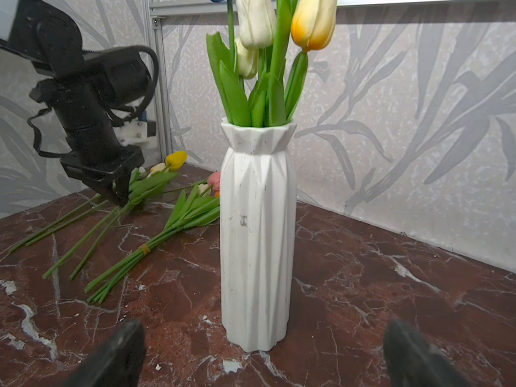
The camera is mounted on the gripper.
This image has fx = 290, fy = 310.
With pixel x growing to the right, is the yellow tulip at (315, 14)'s x-coordinate larger or smaller than the gripper's in the camera image? Answer in JSON.
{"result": "larger"}
Rotate this image 180 degrees: would the white ribbed vase then appear lower than the yellow tulip at (315, 14)? Answer in JSON.
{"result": "no"}
